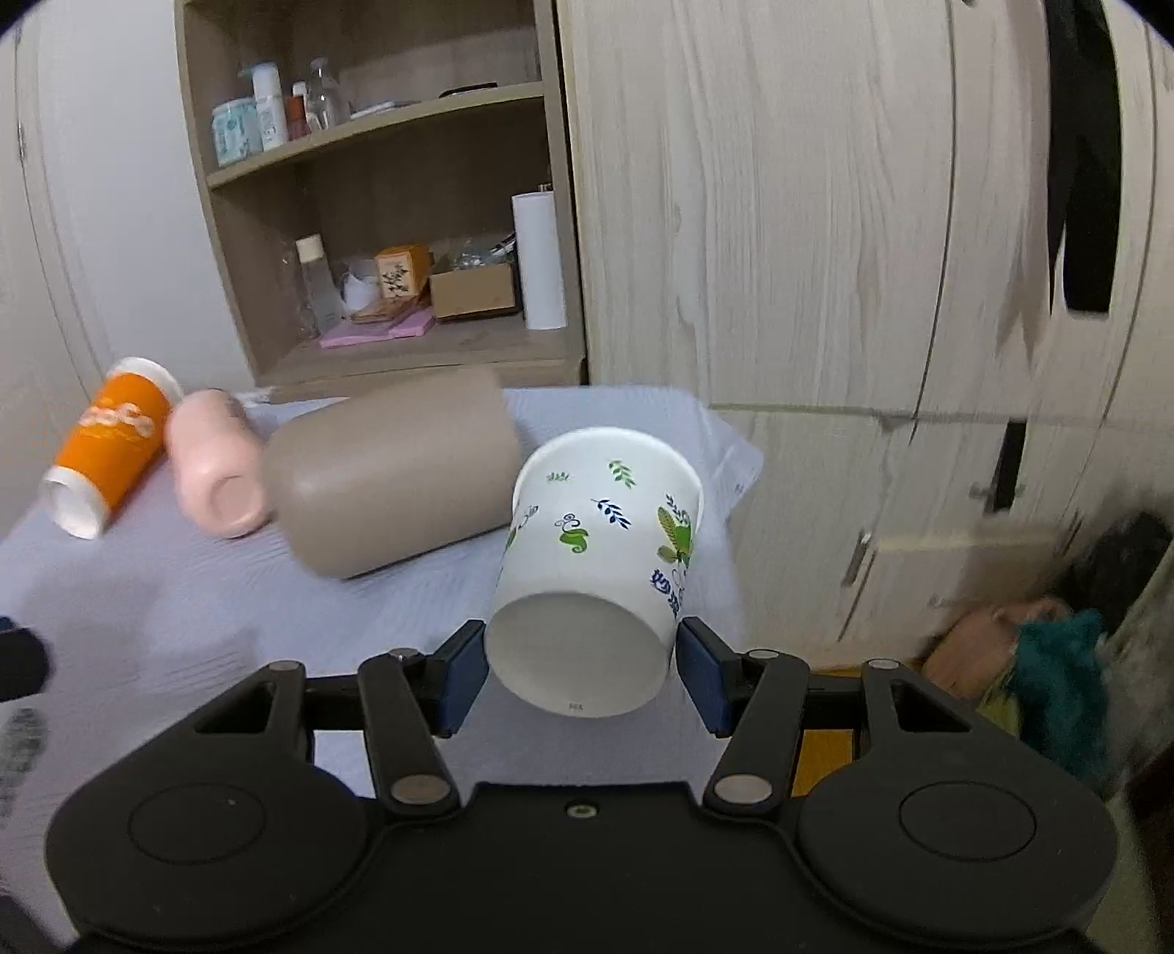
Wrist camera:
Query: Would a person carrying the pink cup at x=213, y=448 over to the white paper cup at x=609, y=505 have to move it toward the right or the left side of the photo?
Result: right
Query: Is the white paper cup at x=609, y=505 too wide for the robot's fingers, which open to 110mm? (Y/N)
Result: N
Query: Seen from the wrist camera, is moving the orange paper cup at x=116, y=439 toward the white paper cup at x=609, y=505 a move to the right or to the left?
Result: right
